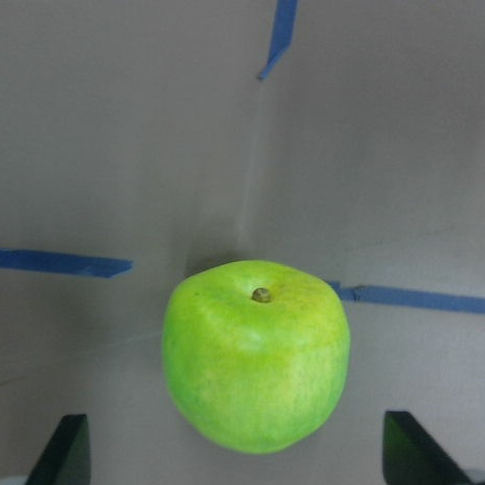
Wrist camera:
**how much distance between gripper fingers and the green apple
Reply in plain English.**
Around 3.4 cm to the green apple.

